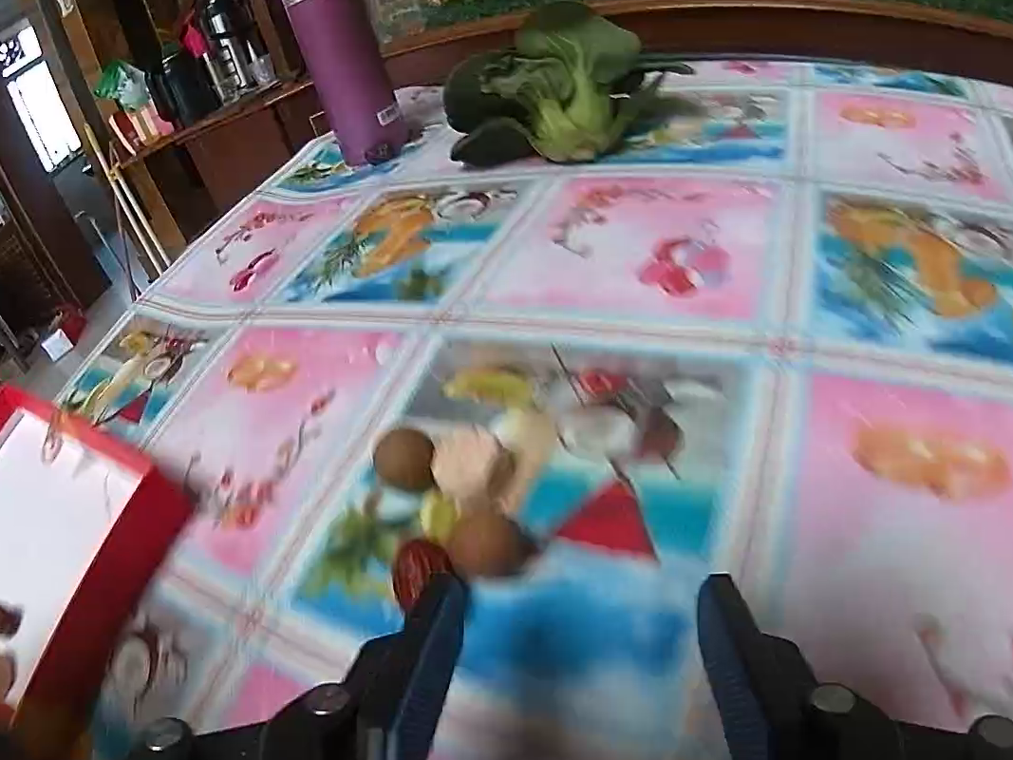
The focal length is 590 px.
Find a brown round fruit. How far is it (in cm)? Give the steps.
Position in the image: (404, 454)
Endpoints: (402, 489), (404, 427)
Size in the image = sqrt((404 - 402)^2 + (489 - 427)^2) = 62 px
Physical size: about 2.0 cm
Distance from the camera = focal length * physical size / size in the image = 590 * 2.0 / 62 = 19.0 cm
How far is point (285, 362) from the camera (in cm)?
26.0
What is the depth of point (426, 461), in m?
0.183
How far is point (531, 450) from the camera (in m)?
0.193
